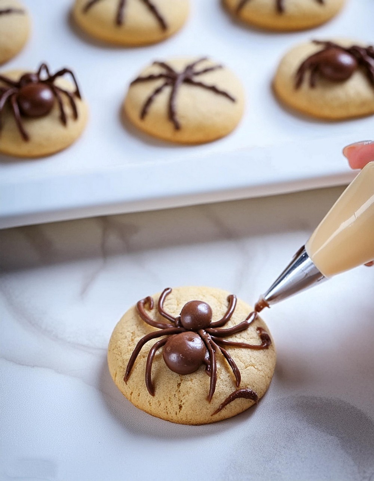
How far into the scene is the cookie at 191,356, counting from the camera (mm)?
That's 317 millimetres.
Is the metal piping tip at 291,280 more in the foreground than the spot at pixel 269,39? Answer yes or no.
yes
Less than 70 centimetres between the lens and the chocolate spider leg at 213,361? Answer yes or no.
yes
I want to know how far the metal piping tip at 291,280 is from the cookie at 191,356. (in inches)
My estimate is 2.0 inches.
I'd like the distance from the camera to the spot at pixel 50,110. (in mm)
435 millimetres, roughly.
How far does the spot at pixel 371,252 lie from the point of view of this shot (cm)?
31.7 centimetres from the camera.
